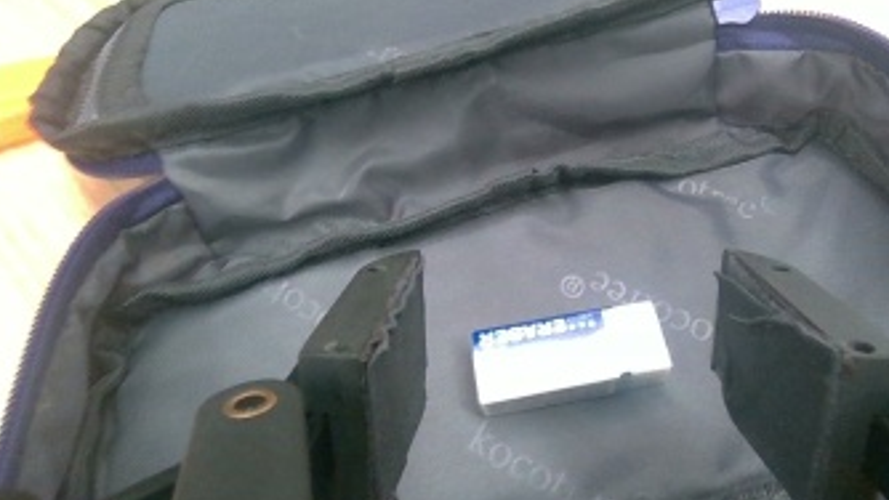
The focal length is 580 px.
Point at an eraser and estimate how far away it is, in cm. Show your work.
Pixel: (570, 357)
Edges: (474, 374), (665, 340)
Apparent size = sqrt((665 - 474)**2 + (374 - 340)**2) = 194 px
True size ~ 4.4 cm
Depth = focal length * true size / apparent size = 580 * 4.4 / 194 = 13.2 cm
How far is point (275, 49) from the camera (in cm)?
16.5
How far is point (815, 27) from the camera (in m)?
0.152
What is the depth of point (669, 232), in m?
0.155
